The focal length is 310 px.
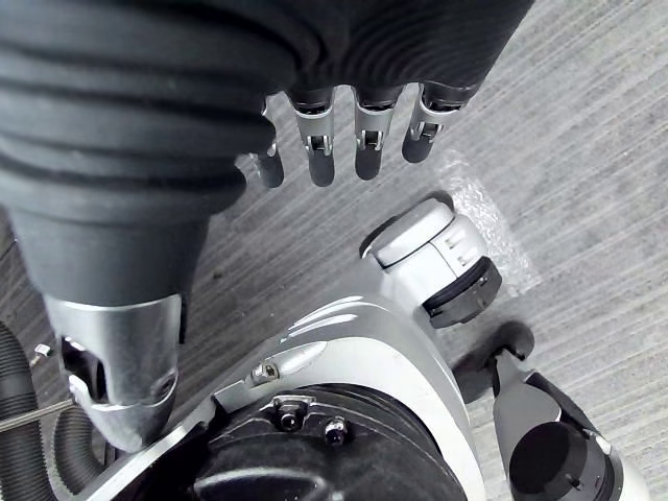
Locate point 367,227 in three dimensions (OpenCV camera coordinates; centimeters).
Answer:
(8.2, -6.9, 60.3)

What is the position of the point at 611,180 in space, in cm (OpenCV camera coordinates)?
(45.6, -13.3, 49.9)

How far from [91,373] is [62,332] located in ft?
0.039

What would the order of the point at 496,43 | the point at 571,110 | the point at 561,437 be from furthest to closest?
the point at 571,110, the point at 561,437, the point at 496,43

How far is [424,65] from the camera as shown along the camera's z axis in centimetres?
7.1

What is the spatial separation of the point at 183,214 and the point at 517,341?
2.104 ft

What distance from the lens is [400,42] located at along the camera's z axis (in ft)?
0.200

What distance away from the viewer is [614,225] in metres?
0.505

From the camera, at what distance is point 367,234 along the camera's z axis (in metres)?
0.605

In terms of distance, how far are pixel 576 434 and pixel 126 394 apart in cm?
42.8

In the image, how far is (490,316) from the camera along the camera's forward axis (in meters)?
0.571

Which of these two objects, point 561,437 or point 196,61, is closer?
point 196,61

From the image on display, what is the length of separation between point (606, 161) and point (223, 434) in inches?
26.01

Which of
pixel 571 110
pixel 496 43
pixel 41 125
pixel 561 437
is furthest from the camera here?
pixel 571 110

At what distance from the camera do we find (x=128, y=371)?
0.210 ft

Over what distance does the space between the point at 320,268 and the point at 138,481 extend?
0.549 meters

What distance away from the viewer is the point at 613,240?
1.667 ft

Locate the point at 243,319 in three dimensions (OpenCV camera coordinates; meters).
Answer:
(-0.181, 0.126, 0.701)

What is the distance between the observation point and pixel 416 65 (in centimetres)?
7.1

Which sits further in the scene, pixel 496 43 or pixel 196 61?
pixel 496 43

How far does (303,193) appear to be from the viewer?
0.630 meters

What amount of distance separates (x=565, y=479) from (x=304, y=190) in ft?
1.823

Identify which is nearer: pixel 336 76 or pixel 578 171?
pixel 336 76
